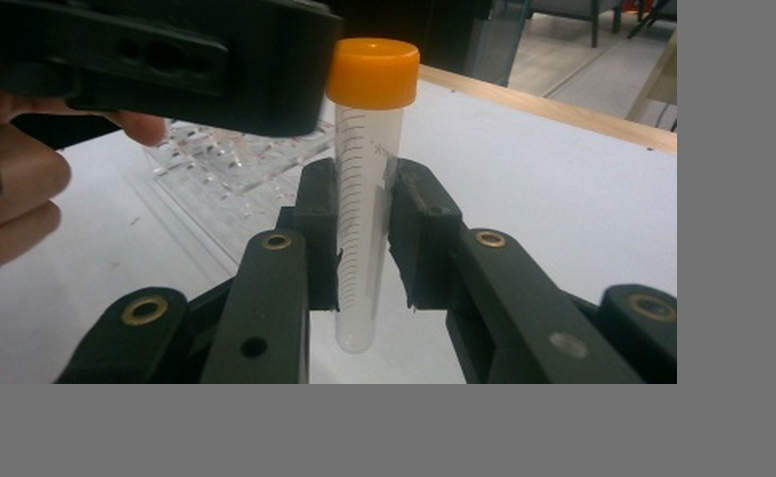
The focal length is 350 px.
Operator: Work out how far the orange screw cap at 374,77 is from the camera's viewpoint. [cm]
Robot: 6.5 centimetres
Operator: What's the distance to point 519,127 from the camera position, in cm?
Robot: 35.2 centimetres
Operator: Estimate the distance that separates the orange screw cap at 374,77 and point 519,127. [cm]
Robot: 34.1 centimetres
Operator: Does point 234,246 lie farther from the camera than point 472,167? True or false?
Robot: False
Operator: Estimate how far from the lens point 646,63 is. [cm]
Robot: 246.4 centimetres
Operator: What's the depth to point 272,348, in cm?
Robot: 4.7 centimetres
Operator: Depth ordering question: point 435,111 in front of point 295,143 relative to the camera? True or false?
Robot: False
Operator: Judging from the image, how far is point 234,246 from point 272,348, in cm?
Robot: 19.5 centimetres
